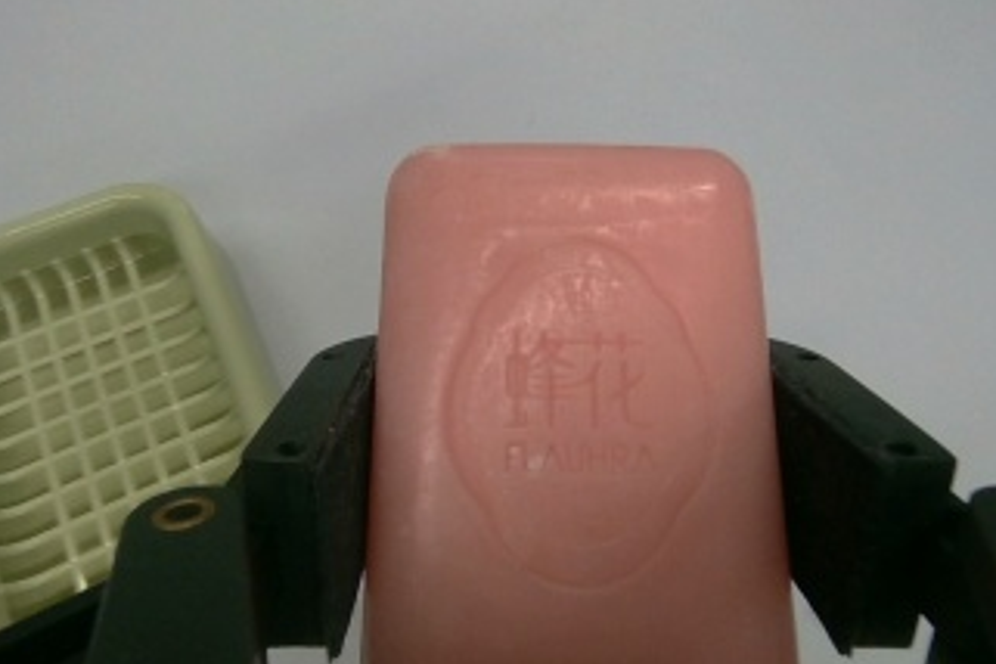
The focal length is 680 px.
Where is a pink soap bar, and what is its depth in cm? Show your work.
Location: (578, 587)
Edges: (376, 432), (771, 432)
Size in the image = 771 − 376 = 395 px
Physical size ≈ 4.8 cm
Depth = focal length × physical size ÷ size in the image = 680 × 4.8 ÷ 395 = 8.3 cm
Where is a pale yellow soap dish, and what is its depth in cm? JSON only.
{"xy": [82, 392], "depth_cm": 18.6}
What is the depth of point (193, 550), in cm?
6.1
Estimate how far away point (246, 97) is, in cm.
24.6
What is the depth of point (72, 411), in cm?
18.4
